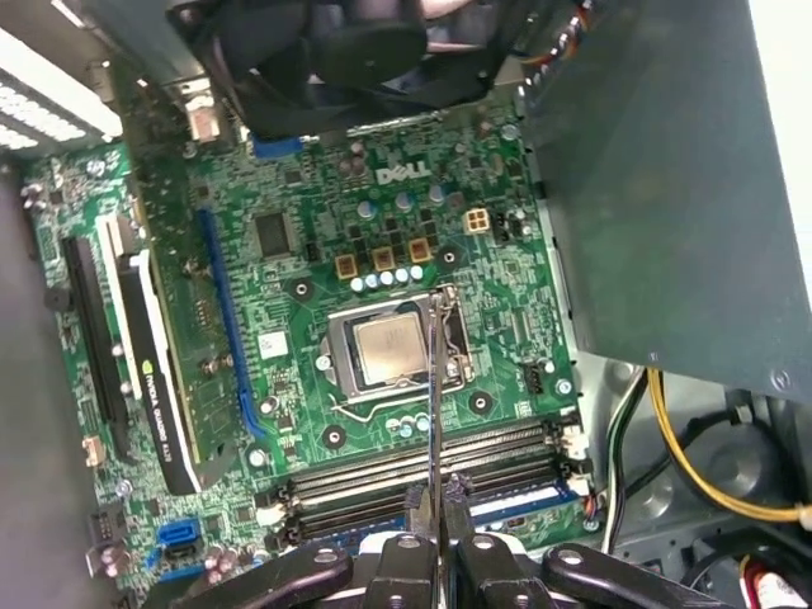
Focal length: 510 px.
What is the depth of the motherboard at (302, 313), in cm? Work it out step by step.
Physical span ≈ 24.5 cm
Edge pixels: (64, 353), (551, 273)
Span in the image = √((551 - 64)² + (353 - 273)²) = 494 px
Distance = focal length · physical span / span in the image = 510 · 24.5 / 494 = 25.3 cm
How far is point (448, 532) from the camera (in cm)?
12.1
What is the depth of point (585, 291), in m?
0.243
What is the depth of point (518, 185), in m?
0.256
